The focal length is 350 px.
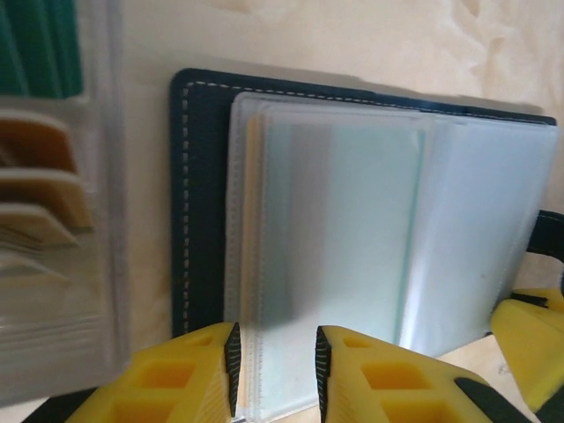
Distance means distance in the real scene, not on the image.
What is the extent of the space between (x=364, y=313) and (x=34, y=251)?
93 mm

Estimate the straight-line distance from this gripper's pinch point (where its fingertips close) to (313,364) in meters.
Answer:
0.023

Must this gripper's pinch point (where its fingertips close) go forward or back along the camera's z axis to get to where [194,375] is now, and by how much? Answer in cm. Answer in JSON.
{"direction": "back", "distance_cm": 2.9}

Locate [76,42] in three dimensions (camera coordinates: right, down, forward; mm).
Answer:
(-40, -34, 69)

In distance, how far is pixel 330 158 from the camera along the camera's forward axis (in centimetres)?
9.3

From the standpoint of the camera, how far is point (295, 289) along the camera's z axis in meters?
0.098

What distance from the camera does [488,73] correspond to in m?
0.129

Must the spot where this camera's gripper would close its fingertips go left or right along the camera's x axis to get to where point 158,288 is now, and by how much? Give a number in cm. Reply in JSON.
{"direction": "left", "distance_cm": 3.2}

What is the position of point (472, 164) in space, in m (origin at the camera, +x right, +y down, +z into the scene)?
(0.069, -0.018, 0.121)

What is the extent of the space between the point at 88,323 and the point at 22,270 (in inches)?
0.77

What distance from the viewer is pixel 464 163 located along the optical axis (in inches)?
4.71

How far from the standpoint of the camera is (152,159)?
83 millimetres

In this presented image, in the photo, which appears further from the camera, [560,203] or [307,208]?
[560,203]

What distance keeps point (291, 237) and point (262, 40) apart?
0.051m

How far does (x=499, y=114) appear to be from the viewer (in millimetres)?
136

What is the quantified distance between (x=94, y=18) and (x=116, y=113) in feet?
0.062

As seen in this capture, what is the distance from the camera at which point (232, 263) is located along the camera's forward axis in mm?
91

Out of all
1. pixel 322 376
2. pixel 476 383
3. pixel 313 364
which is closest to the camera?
pixel 476 383

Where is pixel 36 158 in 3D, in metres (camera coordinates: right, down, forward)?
(-0.047, -0.011, 0.067)

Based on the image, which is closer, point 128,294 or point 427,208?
point 128,294

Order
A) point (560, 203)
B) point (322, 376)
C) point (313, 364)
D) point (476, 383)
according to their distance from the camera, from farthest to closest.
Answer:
point (560, 203) > point (313, 364) > point (322, 376) > point (476, 383)

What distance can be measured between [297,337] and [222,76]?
0.075 metres

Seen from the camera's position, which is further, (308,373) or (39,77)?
(308,373)

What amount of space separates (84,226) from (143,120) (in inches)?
1.08

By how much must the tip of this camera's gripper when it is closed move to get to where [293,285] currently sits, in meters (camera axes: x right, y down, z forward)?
(0.004, -0.014, 0.004)

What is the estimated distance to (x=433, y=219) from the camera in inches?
4.71

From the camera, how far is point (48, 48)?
66mm
